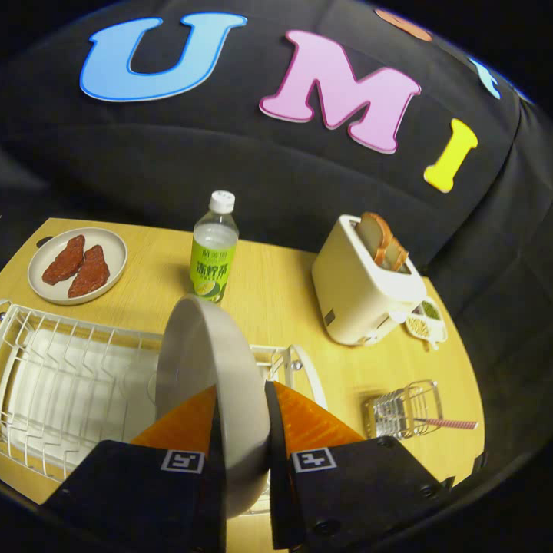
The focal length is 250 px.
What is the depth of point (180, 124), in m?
0.388
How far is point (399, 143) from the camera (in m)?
0.435
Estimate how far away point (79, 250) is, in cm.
40.2
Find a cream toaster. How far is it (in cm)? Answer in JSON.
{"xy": [365, 287], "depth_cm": 33.3}
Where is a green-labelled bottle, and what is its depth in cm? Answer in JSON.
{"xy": [215, 246], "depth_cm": 31.6}
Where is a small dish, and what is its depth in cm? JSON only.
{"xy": [426, 320], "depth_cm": 49.3}
